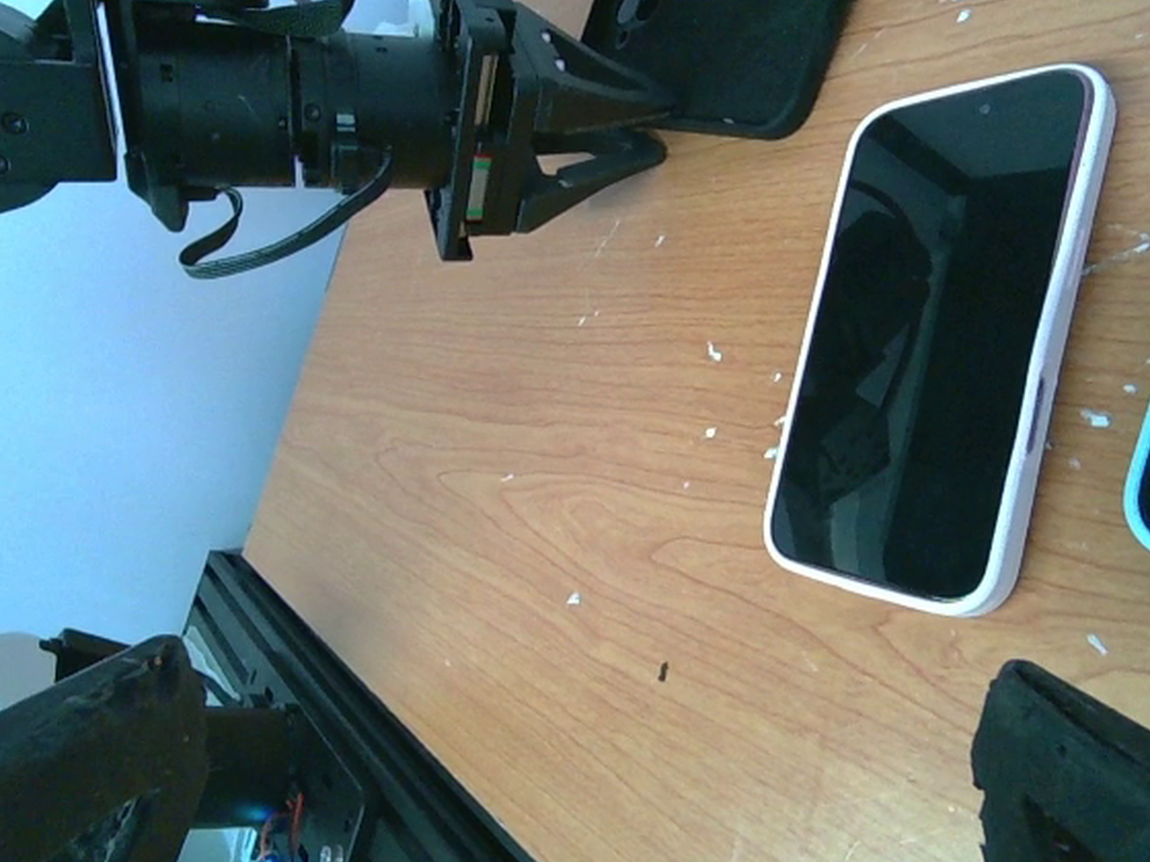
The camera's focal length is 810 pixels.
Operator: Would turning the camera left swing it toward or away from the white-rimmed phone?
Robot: away from
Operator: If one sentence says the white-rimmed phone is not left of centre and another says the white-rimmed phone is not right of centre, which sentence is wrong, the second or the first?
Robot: the second
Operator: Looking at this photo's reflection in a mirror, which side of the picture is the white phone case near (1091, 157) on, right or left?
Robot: left
